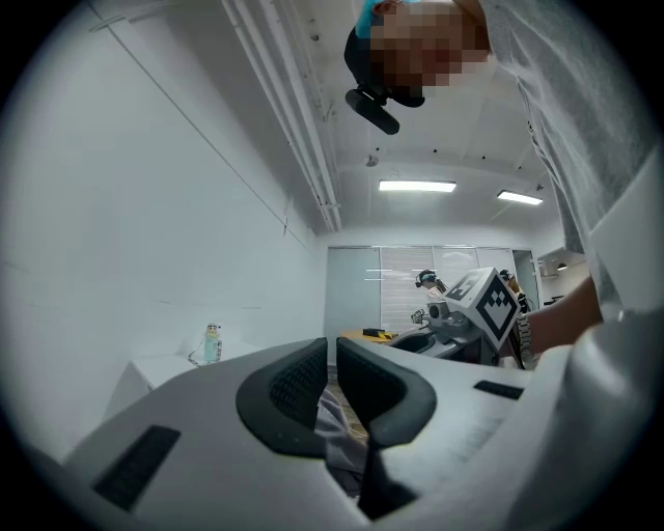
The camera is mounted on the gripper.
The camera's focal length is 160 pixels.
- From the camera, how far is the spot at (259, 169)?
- 1.46 m or so.
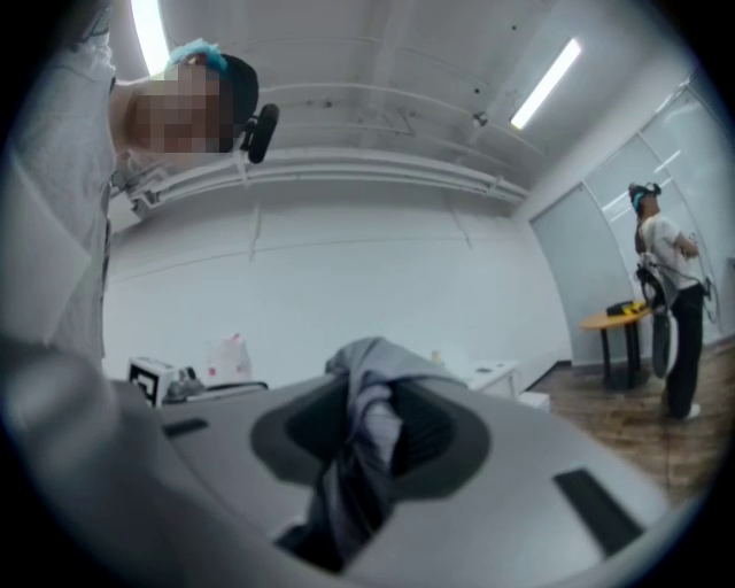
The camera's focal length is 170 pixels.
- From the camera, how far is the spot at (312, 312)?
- 1.44 m or so.
